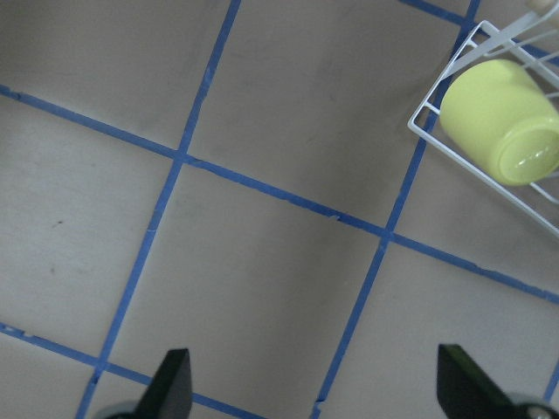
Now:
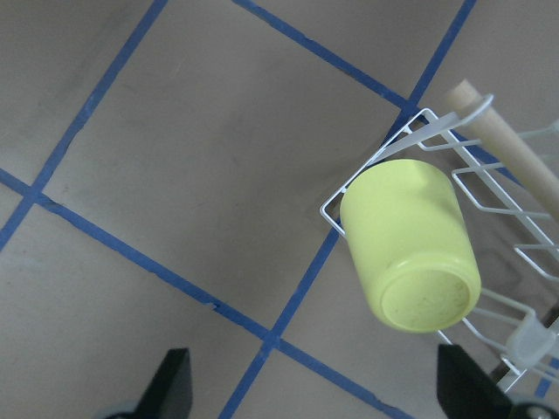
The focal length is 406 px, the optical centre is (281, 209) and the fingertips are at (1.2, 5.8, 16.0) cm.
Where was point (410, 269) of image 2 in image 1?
[519, 133]
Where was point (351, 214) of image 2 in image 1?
[458, 109]
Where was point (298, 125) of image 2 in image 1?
[377, 57]
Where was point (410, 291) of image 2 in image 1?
[519, 150]
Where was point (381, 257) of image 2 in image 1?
[493, 132]
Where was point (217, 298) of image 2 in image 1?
[338, 211]
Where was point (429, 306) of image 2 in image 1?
[533, 160]
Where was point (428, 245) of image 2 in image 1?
[528, 114]
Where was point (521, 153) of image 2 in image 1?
out of view
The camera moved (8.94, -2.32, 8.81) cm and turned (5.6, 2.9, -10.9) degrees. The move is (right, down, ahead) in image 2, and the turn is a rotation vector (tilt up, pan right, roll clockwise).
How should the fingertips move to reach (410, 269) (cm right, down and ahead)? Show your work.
In image 1: (519, 133)
Lens distortion: small
With the camera's turn undone = (519, 133) rotated by (-5.6, -2.9, 10.9) degrees = (496, 217)
Shift in x = 496 - 410 = 86 px
Pixels from centre = 496 - 281 = 215 px
Depth = (focal length * move right - pixels from centre * move ahead) / shift = (406 * 8.94 - 215 * 8.81) / 86 = (3629.64 - 1894.15) / 86 = 1735.49 / 86 = 20.2 cm
Right of the camera = (x - centre x) * depth / focal length = (410 - 281) * 20.2 / 406 = 6.4 cm
Down from the camera = (y - centre y) * depth / focal length = (269 - 209) * 20.2 / 406 = 3.0 cm
Offset = (right, down, depth) - fingertips = (6.4, 3.0, 20.2) - (1.2, 5.8, 16.0) = (5.2, -2.8, 4.2) cm
Between the fingers? no
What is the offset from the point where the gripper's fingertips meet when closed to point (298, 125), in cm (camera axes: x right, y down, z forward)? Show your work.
In image 1: (377, 57)
Lens distortion: small
With the camera's turn undone = (377, 57) rotated by (-5.6, -2.9, 10.9) degrees = (375, 120)
Shift in x = 375 - 298 = 77 px
Pixels from centre = 375 - 281 = 94 px
Depth = (focal length * move right - pixels from centre * move ahead) / shift = (406 * 8.94 - 94 * 8.81) / 77 = (3629.64 - 828.14) / 77 = 2801.5 / 77 = 36.4 cm
Right of the camera = (x - centre x) * depth / focal length = (298 - 281) * 36.4 / 406 = 1.5 cm
Down from the camera = (y - centre y) * depth / focal length = (125 - 209) * 36.4 / 406 = -7.5 cm
Offset = (right, down, depth) - fingertips = (1.5, -7.5, 36.4) - (1.2, 5.8, 16.0) = (0.3, -13.3, 20.4) cm
Between the fingers? no
